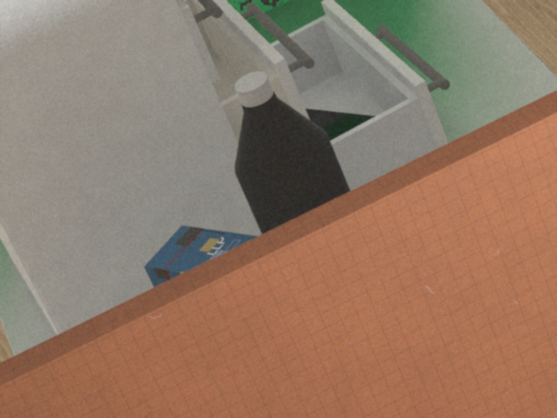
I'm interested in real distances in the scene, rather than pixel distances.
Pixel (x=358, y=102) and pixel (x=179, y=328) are 1.24 m apart.
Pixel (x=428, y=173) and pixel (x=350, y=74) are 1.25 m apart.
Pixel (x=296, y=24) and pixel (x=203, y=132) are 0.50 m apart.
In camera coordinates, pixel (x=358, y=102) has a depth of 2.37 m.
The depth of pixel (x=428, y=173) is 1.16 m.
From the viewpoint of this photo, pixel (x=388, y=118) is 2.19 m away.
